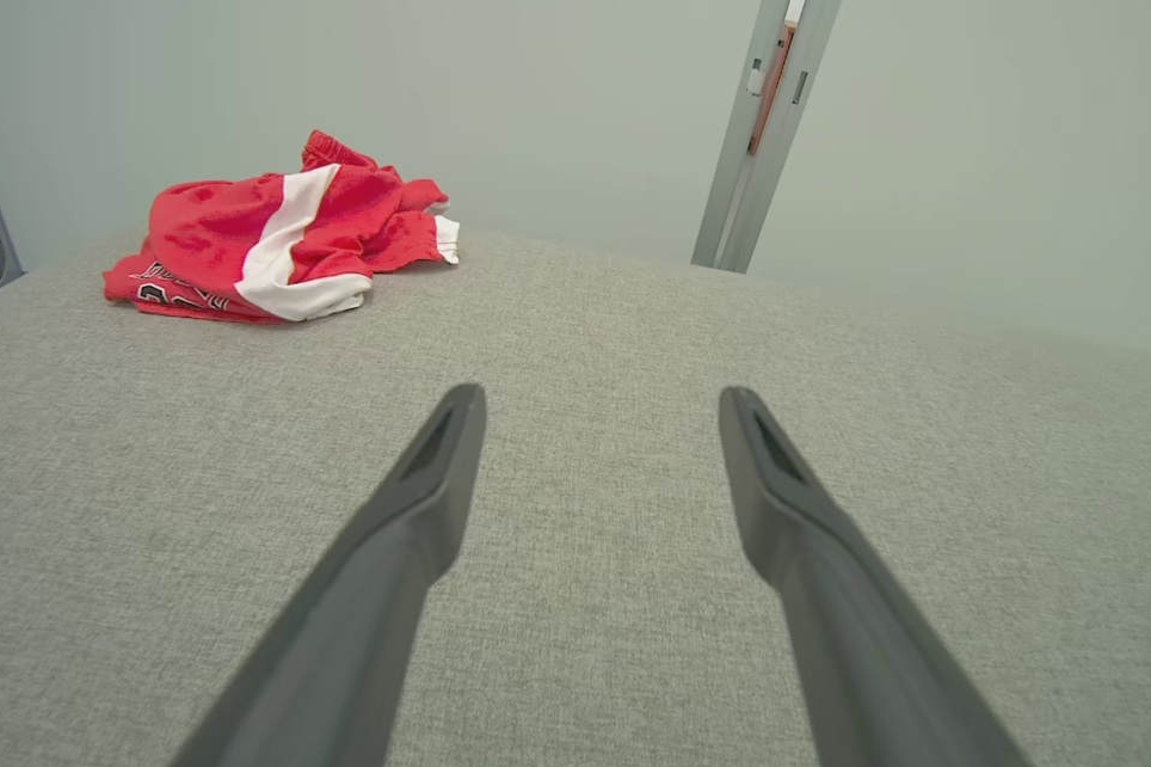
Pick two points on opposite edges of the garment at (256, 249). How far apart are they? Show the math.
True size: about 22.0 cm
Endpoints: (126, 300), (430, 182)
Apparent size = sqrt((430 - 126)^2 + (300 - 182)^2) = 326 px
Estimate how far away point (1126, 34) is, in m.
0.621
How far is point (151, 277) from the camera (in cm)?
30.4
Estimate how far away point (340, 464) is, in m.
0.234
